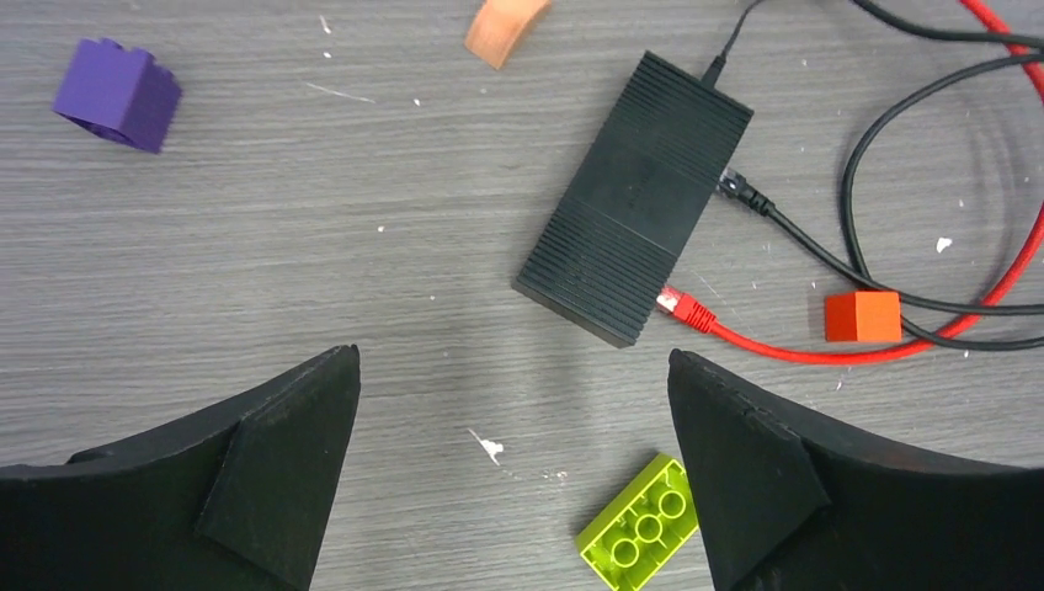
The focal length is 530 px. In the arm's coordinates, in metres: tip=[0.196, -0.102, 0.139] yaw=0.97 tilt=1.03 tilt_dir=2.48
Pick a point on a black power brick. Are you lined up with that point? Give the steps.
Black power brick: at (603, 257)
Spot straight below the gripper: (492, 371)
Offset right in the image ≈ 0.053 m
Offset up in the image ≈ 0.054 m
Image right, in the arm's axes = (cos(yaw), sin(yaw)) = (cos(0.97), sin(0.97)) = (0.565, 0.825)
Image up, in the arm's axes = (-sin(yaw), cos(yaw)) = (-0.825, 0.565)
Move = offset right · image right + offset up · image up = 0.053 · (0.565, 0.825) + 0.054 · (-0.825, 0.565) = (-0.015, 0.074) m
Goal = tip + move = (0.196, -0.102) + (-0.015, 0.074) = (0.181, -0.028) m
Length of the move = √((-0.015)² + 0.074²) = 0.076 m
Lined up (within 0.02 m)? 0.076 ≥ 0.02, so no
